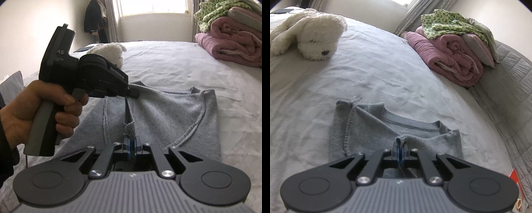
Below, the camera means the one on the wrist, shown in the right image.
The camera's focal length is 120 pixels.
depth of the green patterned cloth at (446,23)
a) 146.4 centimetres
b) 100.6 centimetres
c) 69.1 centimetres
c)
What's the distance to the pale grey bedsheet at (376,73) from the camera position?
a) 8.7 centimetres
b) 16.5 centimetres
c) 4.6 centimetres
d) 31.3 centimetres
d)
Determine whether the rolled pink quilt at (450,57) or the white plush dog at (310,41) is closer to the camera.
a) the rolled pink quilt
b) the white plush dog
b)
